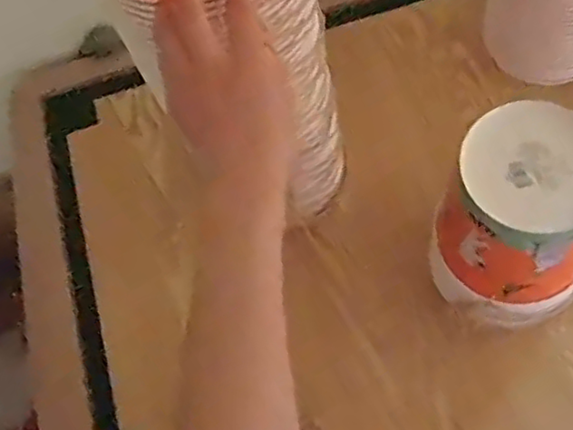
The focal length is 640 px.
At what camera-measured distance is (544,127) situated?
0.53 meters

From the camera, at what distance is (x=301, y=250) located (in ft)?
2.33

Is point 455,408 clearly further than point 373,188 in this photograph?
No

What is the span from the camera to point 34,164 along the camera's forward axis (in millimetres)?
849

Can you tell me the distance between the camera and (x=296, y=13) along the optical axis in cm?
49.3

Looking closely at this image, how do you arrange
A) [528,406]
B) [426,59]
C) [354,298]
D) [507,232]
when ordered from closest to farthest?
[507,232]
[528,406]
[354,298]
[426,59]

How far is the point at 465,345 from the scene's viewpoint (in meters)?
0.65

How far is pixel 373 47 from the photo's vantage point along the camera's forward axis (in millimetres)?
835

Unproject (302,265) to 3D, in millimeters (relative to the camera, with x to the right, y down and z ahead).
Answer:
(21, 56, 707)

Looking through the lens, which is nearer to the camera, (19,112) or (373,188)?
(373,188)

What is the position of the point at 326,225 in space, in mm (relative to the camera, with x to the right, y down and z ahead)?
(49, 12, 726)

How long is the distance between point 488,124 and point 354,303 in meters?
0.26

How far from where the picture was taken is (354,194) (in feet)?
2.44

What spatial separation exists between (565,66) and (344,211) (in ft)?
1.11

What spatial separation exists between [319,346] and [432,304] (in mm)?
130

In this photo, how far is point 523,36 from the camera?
78.0 cm

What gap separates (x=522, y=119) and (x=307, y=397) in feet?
1.14

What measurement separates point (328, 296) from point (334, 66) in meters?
0.32

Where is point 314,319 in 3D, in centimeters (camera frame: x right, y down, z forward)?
(3.3, 11.3, 68.5)

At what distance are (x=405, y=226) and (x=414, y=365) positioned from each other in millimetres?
158

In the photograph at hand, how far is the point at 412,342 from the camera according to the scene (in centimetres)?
66.0

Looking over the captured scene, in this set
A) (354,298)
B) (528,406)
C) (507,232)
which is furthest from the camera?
(354,298)

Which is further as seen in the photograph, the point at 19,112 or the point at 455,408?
the point at 19,112
